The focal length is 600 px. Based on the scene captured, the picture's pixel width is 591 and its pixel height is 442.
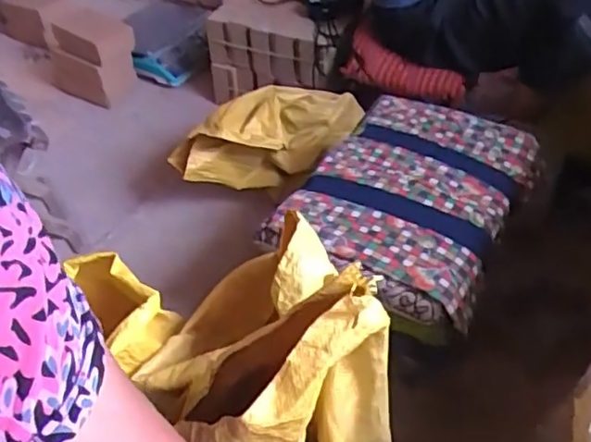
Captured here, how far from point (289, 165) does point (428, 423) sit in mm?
611

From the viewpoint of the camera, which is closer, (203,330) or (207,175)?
(203,330)

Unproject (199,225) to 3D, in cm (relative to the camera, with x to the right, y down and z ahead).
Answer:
(-22.5, 1.0, 142.0)

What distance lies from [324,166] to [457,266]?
29.1 cm

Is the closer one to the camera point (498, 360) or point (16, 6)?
point (498, 360)

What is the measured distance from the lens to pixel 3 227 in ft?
0.78

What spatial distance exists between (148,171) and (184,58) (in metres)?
0.46

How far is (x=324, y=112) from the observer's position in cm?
139.2

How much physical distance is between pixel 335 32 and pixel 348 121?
23.5cm

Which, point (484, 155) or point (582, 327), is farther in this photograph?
point (484, 155)

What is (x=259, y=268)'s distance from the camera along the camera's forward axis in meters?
0.79

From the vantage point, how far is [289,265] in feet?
1.99

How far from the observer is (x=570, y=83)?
1243mm

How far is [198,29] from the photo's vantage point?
1865 millimetres

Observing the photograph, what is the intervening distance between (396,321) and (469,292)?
0.11m

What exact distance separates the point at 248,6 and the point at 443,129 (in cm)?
89.3

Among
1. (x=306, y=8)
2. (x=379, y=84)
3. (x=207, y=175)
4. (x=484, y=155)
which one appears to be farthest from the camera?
(x=306, y=8)

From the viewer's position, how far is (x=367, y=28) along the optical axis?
4.624 ft

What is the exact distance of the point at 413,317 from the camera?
2.690 feet

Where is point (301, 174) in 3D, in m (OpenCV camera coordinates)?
(0.013, -0.104, 1.347)

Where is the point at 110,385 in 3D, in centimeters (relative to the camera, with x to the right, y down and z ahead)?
(-8.5, 7.5, 27.7)

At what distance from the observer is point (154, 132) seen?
1646mm

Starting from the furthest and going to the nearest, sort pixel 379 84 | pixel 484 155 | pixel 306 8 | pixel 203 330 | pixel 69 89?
1. pixel 69 89
2. pixel 306 8
3. pixel 379 84
4. pixel 484 155
5. pixel 203 330
